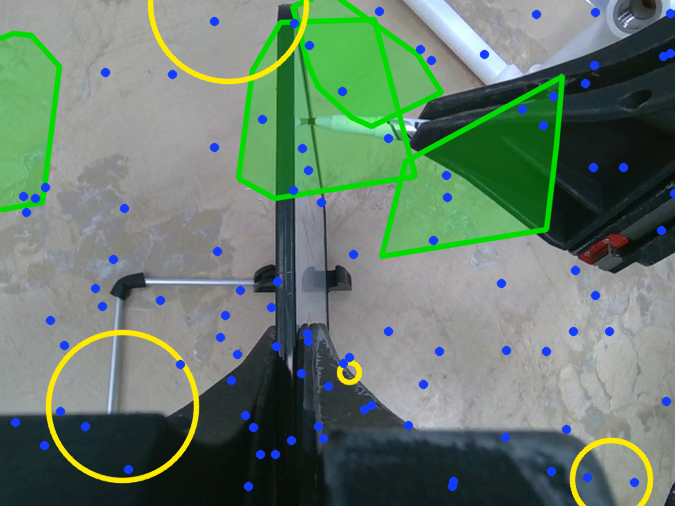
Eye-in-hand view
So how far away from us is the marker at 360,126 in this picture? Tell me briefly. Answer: Its depth is about 0.205 m.
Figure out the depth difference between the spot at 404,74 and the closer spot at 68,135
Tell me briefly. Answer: About 0.096 m.
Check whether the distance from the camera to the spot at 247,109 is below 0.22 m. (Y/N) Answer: N
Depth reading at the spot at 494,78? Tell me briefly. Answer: Around 0.433 m.
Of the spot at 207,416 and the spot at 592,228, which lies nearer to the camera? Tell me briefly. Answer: The spot at 207,416, by the look of it.
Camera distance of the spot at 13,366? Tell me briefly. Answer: Estimated at 0.287 m.
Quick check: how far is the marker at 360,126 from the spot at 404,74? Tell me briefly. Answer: Estimated: 0.260 m.
